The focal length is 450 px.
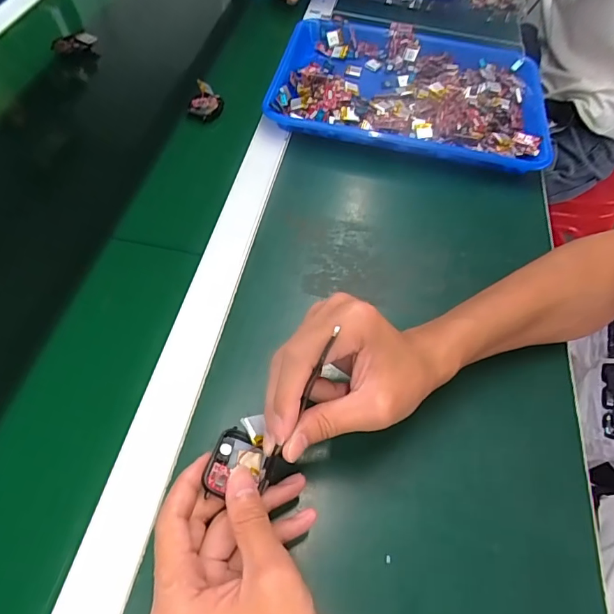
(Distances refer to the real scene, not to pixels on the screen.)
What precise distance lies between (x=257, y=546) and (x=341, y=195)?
14.31 inches

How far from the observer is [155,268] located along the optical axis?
433 millimetres

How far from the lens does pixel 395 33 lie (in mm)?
641

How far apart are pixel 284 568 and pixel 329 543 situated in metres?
0.08

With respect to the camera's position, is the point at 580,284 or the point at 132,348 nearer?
the point at 580,284

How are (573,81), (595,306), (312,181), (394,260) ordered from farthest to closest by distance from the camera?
1. (573,81)
2. (312,181)
3. (394,260)
4. (595,306)

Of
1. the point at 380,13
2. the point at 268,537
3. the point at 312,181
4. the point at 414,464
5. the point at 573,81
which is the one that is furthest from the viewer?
the point at 573,81

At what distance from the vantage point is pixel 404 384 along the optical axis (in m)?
0.28

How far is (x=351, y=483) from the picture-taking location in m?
0.32

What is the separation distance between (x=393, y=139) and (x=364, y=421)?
1.169 ft

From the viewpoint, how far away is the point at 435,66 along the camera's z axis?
61.8cm

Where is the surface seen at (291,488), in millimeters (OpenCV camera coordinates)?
(-10, 115, 282)

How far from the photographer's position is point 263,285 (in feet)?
1.34

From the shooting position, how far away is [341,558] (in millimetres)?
294

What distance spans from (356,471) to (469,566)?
0.09 meters

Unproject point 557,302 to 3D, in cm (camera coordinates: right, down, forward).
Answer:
(19.5, -0.3, 35.6)

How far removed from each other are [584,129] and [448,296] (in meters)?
0.62

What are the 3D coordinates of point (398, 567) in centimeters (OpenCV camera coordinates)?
(5.9, 17.1, 29.2)

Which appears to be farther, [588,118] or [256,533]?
[588,118]

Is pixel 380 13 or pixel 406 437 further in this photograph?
pixel 380 13

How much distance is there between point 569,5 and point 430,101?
45.2cm

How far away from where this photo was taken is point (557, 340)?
0.38 m

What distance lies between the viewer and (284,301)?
40.9 centimetres
